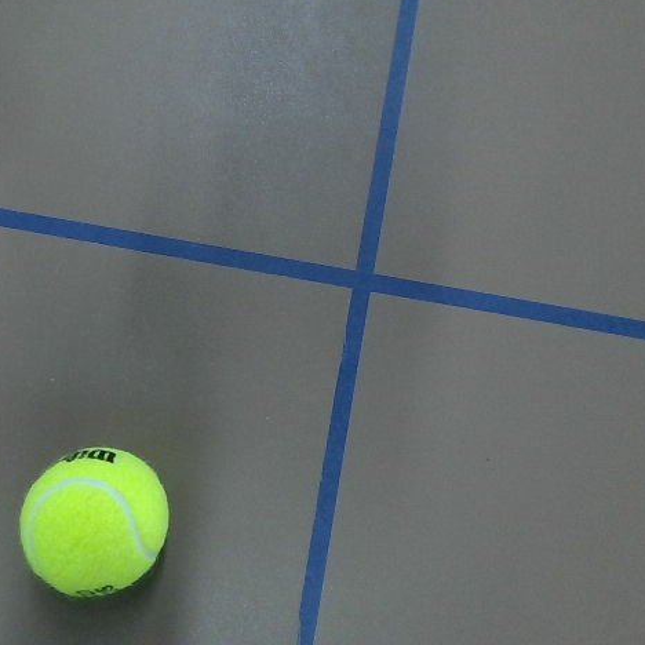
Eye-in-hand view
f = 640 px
open gripper how much for the ball at (x=93, y=521)? [m] -> 0.067
